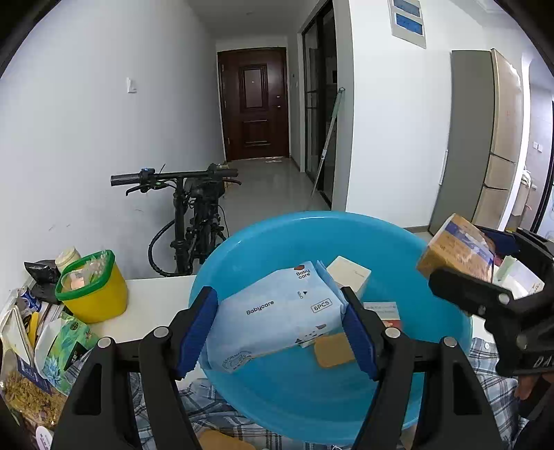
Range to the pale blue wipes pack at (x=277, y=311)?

The pale blue wipes pack at (x=277, y=311) is at a depth of 10.2 centimeters.

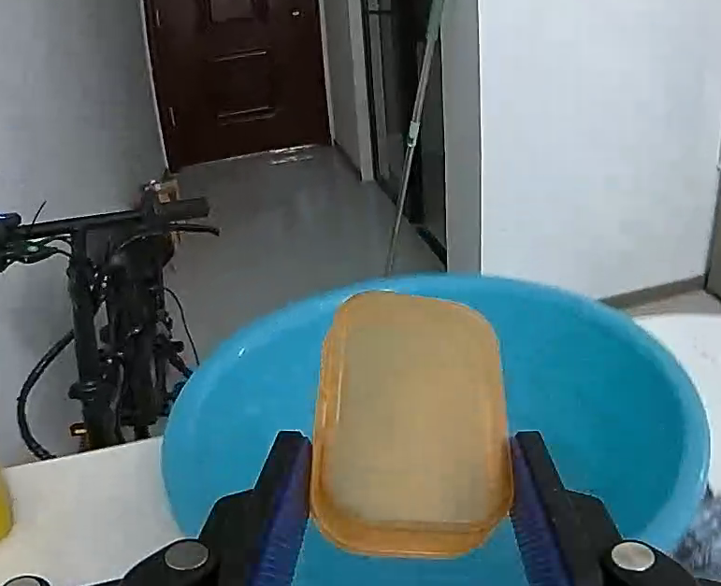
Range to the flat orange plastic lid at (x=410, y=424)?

The flat orange plastic lid at (x=410, y=424) is at a depth of 11.5 centimeters.

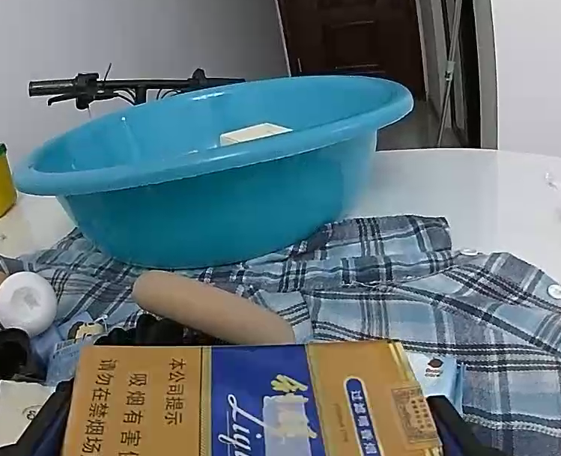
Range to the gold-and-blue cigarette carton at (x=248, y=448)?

The gold-and-blue cigarette carton at (x=248, y=448) is at a depth of 8.7 centimeters.

